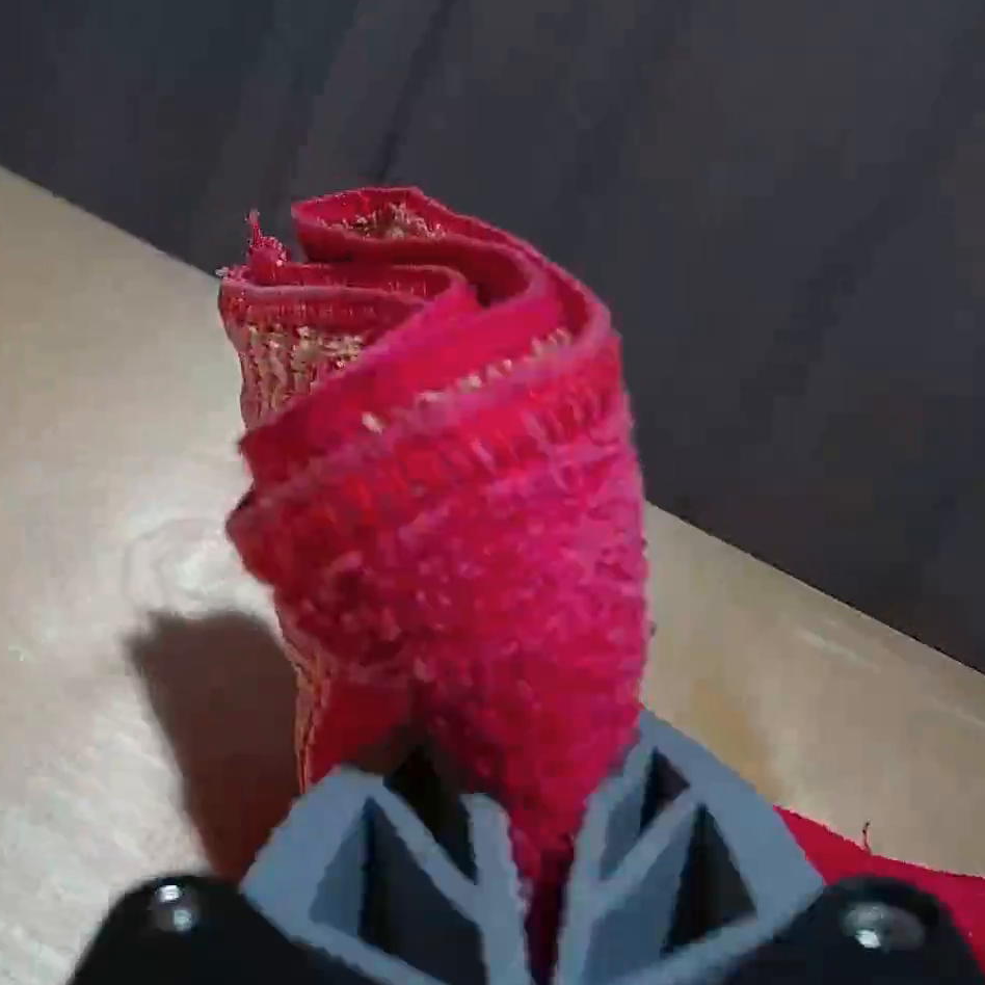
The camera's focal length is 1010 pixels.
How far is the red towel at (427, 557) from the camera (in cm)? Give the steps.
Physical size ~ 4.2 cm
Edge pixels: (244, 565), (645, 548)
Size in pixels = sqrt((645 - 244)**2 + (565 - 548)**2) = 401 px
Distance from the camera = focal length * physical size / size in pixels = 1010 * 4.2 / 401 = 10.6 cm
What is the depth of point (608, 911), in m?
0.085
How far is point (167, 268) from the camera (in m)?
0.437
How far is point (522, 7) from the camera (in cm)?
90.8
